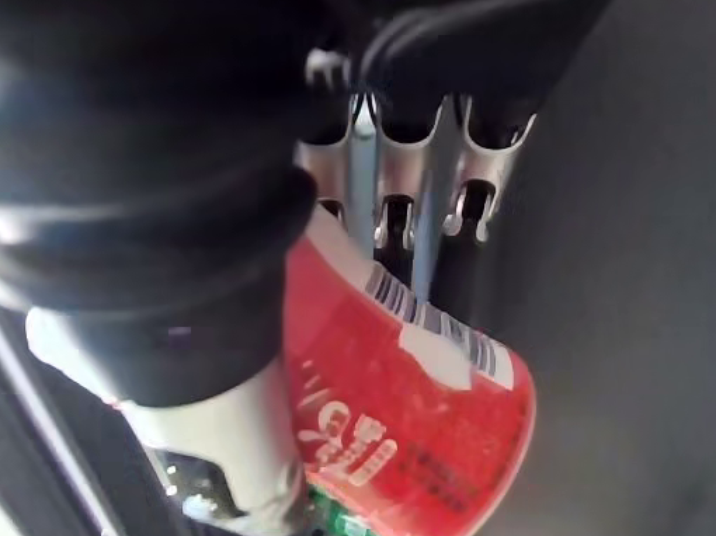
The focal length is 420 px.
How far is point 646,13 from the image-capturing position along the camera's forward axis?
260mm

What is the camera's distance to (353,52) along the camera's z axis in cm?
6.5

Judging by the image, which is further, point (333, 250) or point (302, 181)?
point (333, 250)

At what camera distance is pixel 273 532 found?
81 mm

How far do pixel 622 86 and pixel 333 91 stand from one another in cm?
29.0

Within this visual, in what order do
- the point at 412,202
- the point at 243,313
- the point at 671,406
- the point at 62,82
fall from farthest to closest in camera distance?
the point at 671,406 > the point at 412,202 > the point at 243,313 > the point at 62,82

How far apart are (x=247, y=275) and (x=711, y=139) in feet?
1.079

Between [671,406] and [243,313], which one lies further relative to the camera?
[671,406]

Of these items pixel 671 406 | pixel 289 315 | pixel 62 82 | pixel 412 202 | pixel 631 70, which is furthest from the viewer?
pixel 671 406

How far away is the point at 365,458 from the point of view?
89 millimetres

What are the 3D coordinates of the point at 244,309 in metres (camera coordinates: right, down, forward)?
(-0.017, 0.006, 0.063)

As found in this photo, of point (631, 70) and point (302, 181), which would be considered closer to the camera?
point (302, 181)

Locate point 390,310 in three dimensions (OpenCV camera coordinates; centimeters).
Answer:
(0.8, 1.0, 9.8)

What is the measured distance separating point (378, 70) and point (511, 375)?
0.076 metres

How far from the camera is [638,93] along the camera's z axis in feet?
0.919

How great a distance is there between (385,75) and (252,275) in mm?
41

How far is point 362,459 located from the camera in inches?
3.49

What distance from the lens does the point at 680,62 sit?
265 millimetres

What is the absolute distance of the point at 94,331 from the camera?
0.058 m

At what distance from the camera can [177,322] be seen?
0.194 ft

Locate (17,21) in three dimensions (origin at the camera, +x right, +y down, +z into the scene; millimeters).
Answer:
(-31, -22, 38)

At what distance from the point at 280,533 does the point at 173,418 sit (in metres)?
0.036

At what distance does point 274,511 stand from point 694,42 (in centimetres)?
32.6
